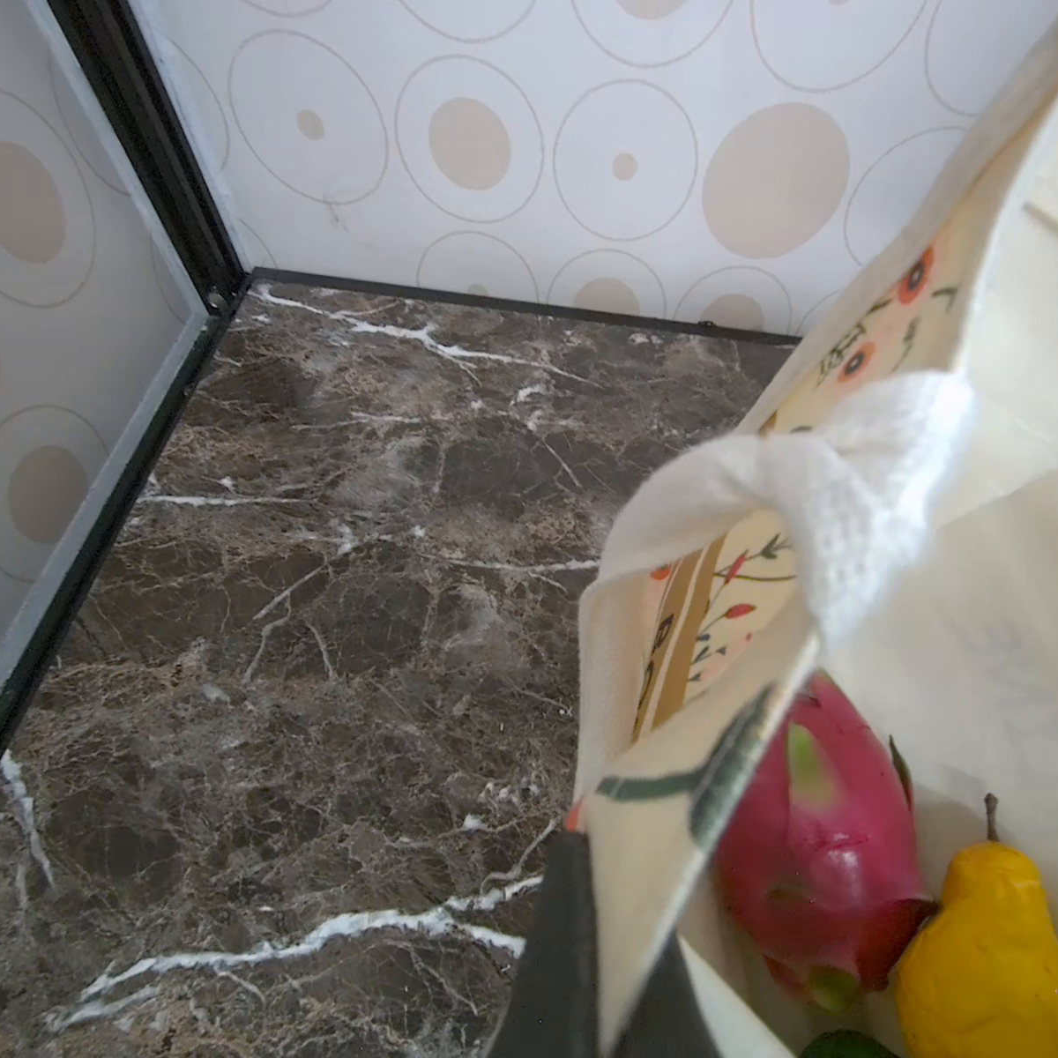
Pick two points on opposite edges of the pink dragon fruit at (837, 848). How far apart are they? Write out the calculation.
True size ≈ 9.2 cm
Opposite edges: (766, 961), (897, 754)
Size in the image = √((897 - 766)² + (961 - 754)²) = 245 px
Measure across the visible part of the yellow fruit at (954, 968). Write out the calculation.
True size ≈ 5.8 cm
Opposite edges: (894, 995), (1052, 925)
Size in the image = √((1052 - 894)² + (995 - 925)²) = 173 px
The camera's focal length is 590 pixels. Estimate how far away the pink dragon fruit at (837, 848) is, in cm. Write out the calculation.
Depth = focal length · true size / size in the image = 590 · 9.2 / 245 = 22.2 cm
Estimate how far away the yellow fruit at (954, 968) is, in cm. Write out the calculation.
Depth = focal length · true size / size in the image = 590 · 5.8 / 173 = 19.8 cm
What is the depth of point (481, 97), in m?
0.399
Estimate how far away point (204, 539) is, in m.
0.355
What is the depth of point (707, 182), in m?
0.437
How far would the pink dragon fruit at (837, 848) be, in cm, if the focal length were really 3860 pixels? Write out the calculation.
Depth = focal length · true size / size in the image = 3860 · 9.2 / 245 = 144.9 cm
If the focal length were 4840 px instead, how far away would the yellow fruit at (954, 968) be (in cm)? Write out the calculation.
Depth = focal length · true size / size in the image = 4840 · 5.8 / 173 = 162.3 cm
